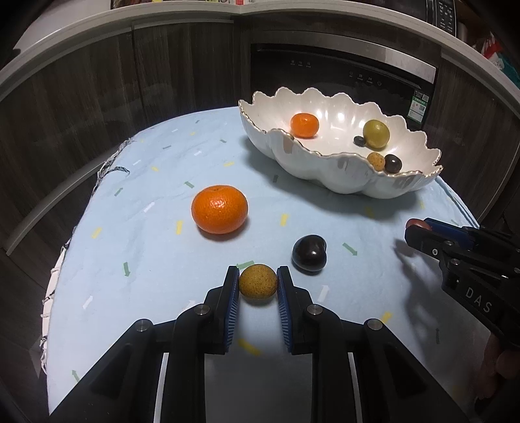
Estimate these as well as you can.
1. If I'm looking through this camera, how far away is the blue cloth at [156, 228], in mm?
172 mm
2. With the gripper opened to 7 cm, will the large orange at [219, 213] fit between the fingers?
yes
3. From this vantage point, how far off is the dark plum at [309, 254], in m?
0.136 m
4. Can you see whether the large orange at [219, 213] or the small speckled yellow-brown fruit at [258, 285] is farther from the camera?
the large orange
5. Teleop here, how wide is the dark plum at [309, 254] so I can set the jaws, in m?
0.025 m
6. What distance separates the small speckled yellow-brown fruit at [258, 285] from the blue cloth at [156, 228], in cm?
11.9 cm
